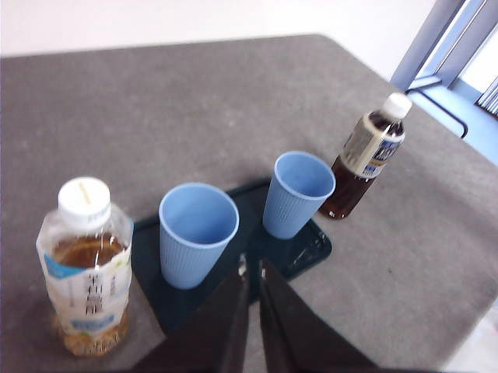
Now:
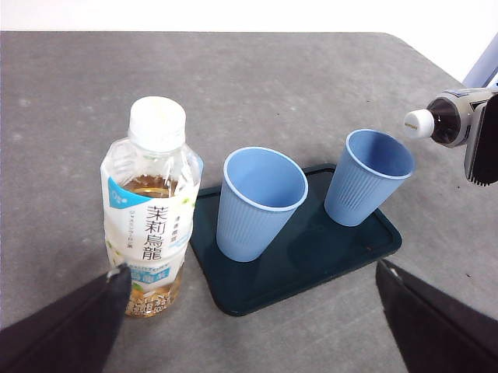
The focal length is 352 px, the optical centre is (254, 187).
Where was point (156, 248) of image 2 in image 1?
[97, 304]
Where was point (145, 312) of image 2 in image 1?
[97, 352]
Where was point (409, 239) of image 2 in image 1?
[339, 244]
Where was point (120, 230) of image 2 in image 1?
[61, 294]
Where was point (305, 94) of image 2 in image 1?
[242, 107]
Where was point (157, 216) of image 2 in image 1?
[93, 282]
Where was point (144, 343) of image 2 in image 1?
out of view
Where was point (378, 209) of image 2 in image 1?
[311, 219]
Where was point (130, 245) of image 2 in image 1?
[72, 305]
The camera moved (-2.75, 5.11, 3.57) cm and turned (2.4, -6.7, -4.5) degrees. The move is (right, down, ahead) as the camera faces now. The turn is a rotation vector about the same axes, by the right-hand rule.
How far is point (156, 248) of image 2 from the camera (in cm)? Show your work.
Same point in image 1: (97, 304)
Lens distortion: small
Without the rotation = (97, 304) rotated by (-2.4, 6.7, 4.5) degrees = (133, 304)
Parallax in y = 304 - 248 = 56 px
Pixels from centre = 304 - 187 = 117 px
Depth = (focal length * move down - pixels from centre * move ahead) / parallax = (352 * 5.11 - 117 * 3.57) / 56 = (1798.72 - 417.69) / 56 = 1381.03 / 56 = 24.7 cm
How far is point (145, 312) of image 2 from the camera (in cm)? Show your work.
Same point in image 1: (97, 352)
Lens distortion: small
Without the rotation = (97, 352) rotated by (-2.4, 6.7, 4.5) degrees = (129, 351)
Parallax in y = 351 - 312 = 39 px
Pixels from centre = 351 - 187 = 164 px
Depth = (focal length * move down - pixels from centre * move ahead) / parallax = (352 * 5.11 - 164 * 3.57) / 39 = (1798.72 - 585.48) / 39 = 1213.24 / 39 = 31.1 cm
